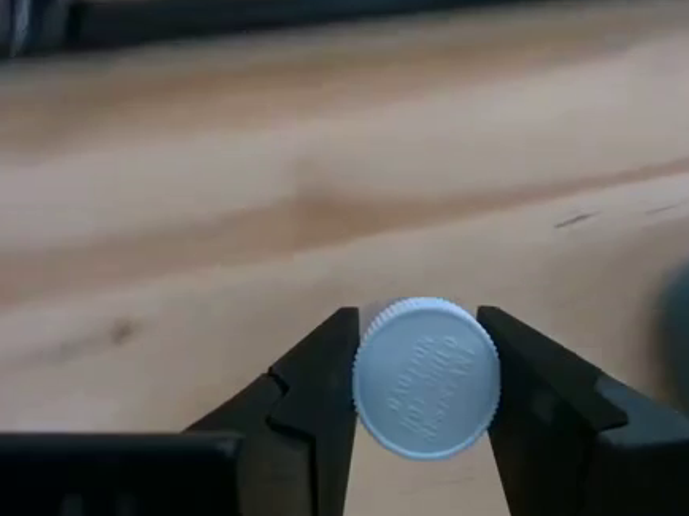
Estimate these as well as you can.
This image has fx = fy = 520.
Planning a pinch grasp on the white-capped medicine bottle at pixel (424, 378): how wide is it (millimeters)?
Answer: Approx. 25mm.
